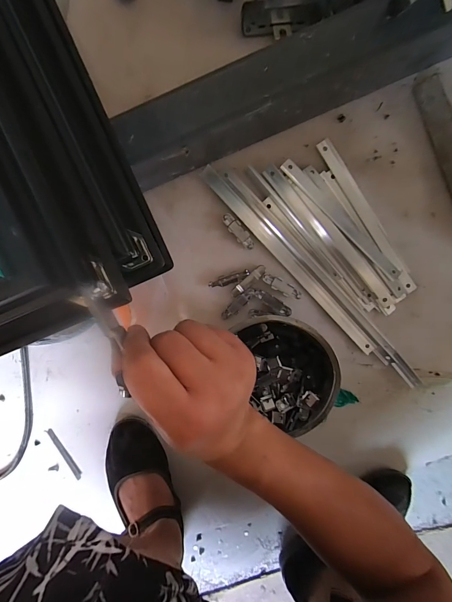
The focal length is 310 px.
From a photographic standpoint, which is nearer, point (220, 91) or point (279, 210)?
point (220, 91)

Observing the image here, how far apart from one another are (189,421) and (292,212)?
335 millimetres

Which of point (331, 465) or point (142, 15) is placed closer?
point (331, 465)

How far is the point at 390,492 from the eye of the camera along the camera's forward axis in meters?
0.482

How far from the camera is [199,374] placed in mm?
180

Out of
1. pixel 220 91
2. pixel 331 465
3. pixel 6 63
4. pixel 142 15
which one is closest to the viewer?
pixel 6 63

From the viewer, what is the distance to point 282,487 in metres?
0.239

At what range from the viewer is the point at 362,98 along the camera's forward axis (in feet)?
1.358

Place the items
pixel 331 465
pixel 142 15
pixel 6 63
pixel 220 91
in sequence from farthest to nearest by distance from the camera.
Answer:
1. pixel 142 15
2. pixel 220 91
3. pixel 331 465
4. pixel 6 63

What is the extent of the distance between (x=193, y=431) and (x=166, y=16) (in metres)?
0.510

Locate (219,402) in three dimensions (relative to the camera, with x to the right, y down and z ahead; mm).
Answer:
(-4, 60, 181)

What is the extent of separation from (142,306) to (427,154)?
44.9 centimetres

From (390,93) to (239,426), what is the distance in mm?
464

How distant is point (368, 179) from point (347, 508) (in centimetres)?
39.8

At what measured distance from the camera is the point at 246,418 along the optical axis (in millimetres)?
239

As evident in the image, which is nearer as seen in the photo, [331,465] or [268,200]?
[331,465]

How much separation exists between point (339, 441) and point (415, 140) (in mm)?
466

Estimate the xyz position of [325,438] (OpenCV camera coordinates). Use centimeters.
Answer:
(16.7, 23.2, 51.6)

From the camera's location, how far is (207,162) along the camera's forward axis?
0.421 m

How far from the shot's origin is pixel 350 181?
43.1 cm

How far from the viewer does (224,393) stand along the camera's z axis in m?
0.184

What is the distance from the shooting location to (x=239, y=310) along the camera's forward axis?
17.78 inches

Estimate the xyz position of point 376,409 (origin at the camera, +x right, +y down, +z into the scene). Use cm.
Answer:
(23.8, 17.2, 48.7)
